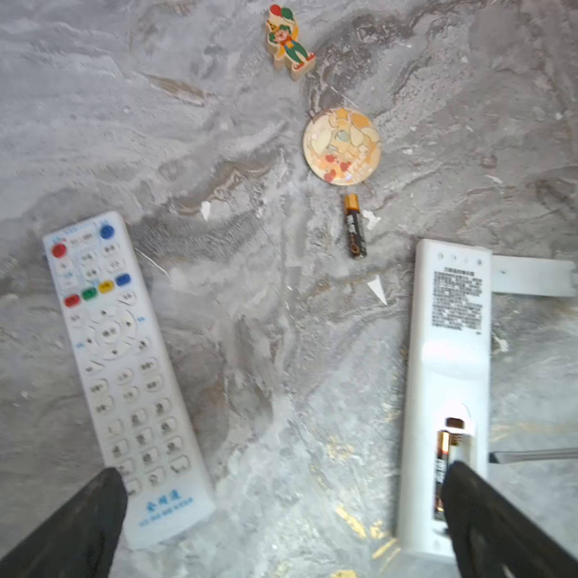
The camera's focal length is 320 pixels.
Prompt: Suppose the picture is shown in a mirror. Does the white remote control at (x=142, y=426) then appear on the left?
Options: yes | no
Response: no

Prompt: Swiping the white remote control toward the gripper: left or right, from the camera's view?
Options: left | right
Response: right

